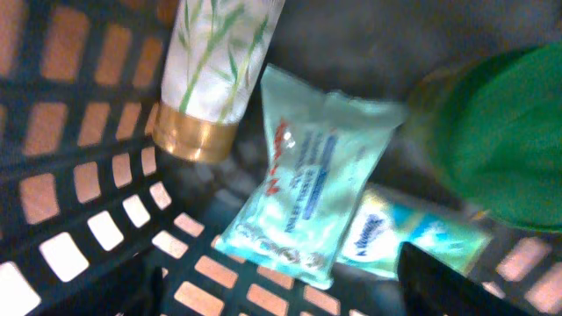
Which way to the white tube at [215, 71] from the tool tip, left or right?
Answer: Left
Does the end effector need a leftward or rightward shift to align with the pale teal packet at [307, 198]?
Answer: Right
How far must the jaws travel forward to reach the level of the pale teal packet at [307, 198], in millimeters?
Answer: Approximately 65 millimeters
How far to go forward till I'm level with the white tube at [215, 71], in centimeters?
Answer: Approximately 7.8 centimeters
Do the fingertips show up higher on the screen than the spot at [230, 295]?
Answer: Yes
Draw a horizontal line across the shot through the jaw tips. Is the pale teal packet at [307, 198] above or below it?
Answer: Above
